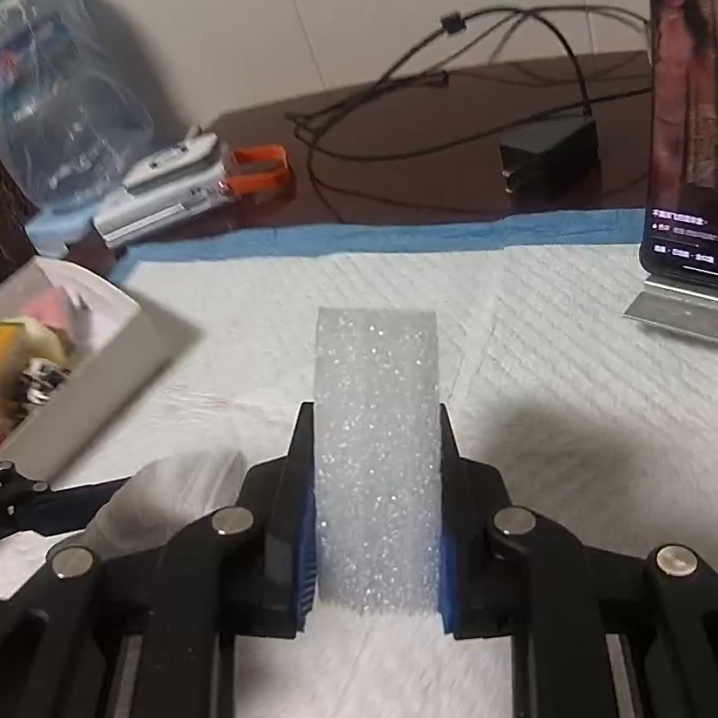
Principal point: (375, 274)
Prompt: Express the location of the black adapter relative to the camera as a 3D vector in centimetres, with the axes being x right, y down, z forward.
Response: (10.9, -7.9, 32.2)

